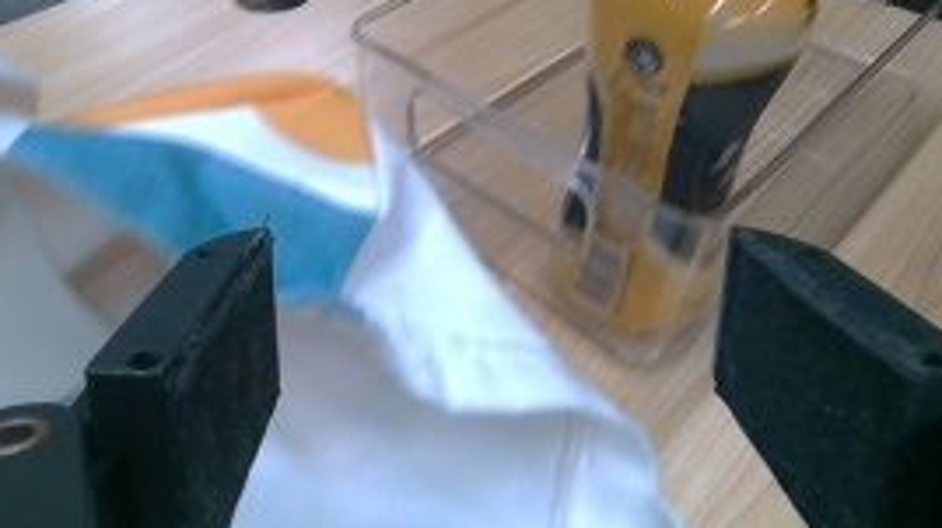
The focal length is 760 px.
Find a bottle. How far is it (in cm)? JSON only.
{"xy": [677, 82], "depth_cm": 20.0}
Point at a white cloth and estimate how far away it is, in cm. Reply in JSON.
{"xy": [467, 515], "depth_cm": 21.9}
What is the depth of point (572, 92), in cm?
39.2
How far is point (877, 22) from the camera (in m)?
0.394
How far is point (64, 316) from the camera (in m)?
0.258
